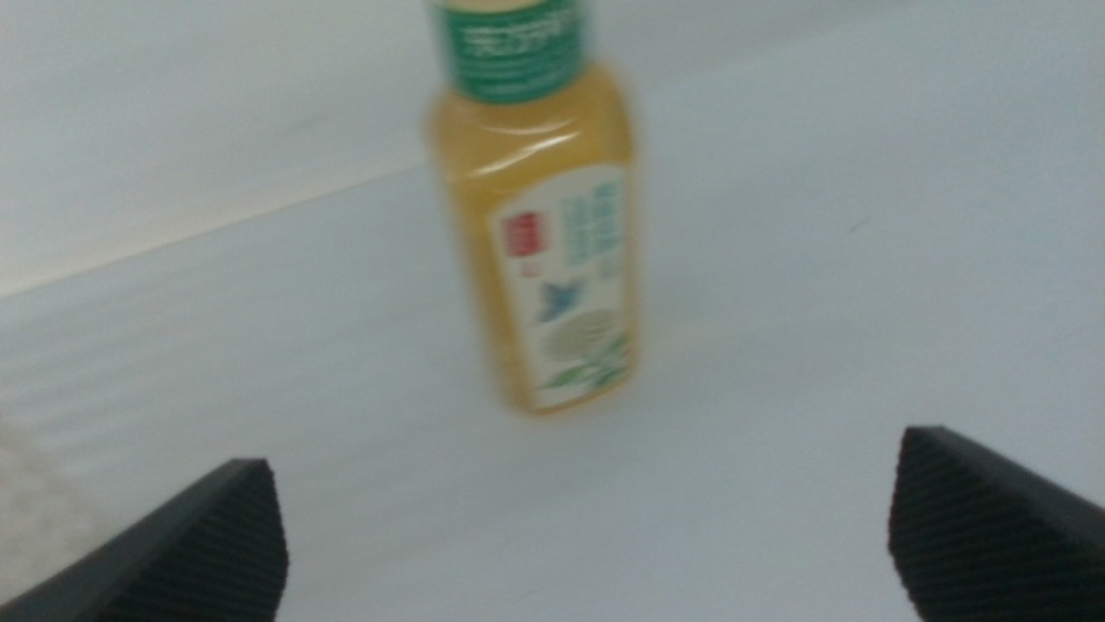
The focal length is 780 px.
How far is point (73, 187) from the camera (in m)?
0.413
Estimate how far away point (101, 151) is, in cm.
40.7
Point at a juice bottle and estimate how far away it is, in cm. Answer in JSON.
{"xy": [534, 225], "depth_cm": 23.6}
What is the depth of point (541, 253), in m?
0.246
